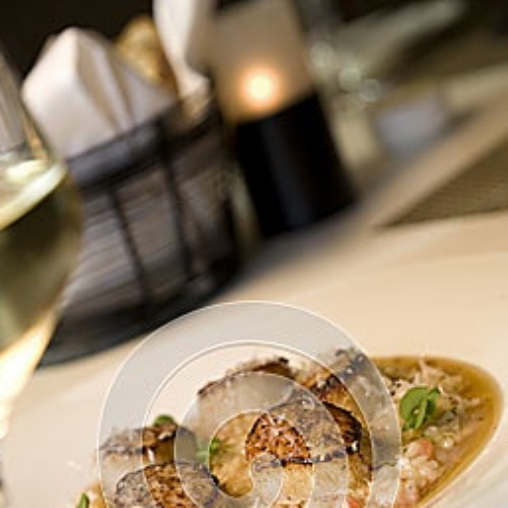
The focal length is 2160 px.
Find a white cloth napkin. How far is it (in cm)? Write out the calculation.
Position in the image: (87, 93)
Opposite edges: (26, 80), (165, 109)
Span in the image = sqrt((165 - 26)^2 + (109 - 80)^2) = 142 px
Actual span ≈ 7.2 cm
Distance = focal length * actual span / span in the image = 2160 * 7.2 / 142 = 109.5 cm
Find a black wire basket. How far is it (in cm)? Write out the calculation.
Position in the image: (149, 230)
Opposite edges: (91, 352), (210, 95)
Span in the image = sqrt((210 - 91)^2 + (352 - 95)^2) = 283 px
Actual span ≈ 14.7 cm
Distance = focal length * actual span / span in the image = 2160 * 14.7 / 283 = 112.2 cm
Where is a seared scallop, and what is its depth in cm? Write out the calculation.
Position in the image: (307, 449)
Opposite edges: (248, 439), (362, 461)
Span in the image = sqrt((362 - 248)^2 + (461 - 439)^2) = 116 px
Actual span ≈ 4.3 cm
Distance = focal length * actual span / span in the image = 2160 * 4.3 / 116 = 80.1 cm
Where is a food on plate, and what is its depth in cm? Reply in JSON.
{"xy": [261, 479], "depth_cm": 81.3}
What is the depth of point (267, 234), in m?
1.273
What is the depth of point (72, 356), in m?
1.145
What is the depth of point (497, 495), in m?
0.729
